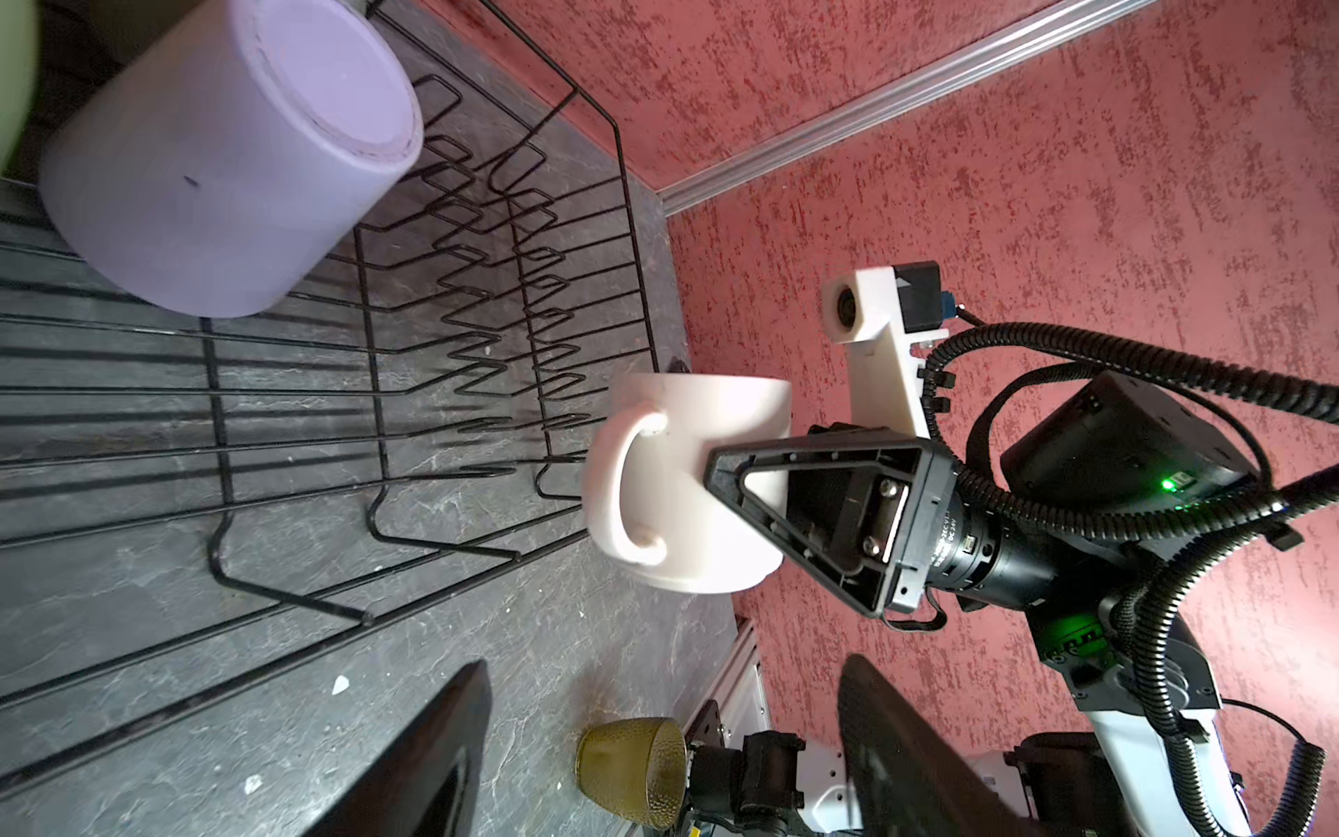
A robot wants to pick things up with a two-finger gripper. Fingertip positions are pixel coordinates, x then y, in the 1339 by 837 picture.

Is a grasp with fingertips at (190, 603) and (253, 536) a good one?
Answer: No

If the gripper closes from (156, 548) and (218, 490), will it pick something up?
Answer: No

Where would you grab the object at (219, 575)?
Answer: [[250, 628], [291, 574]]

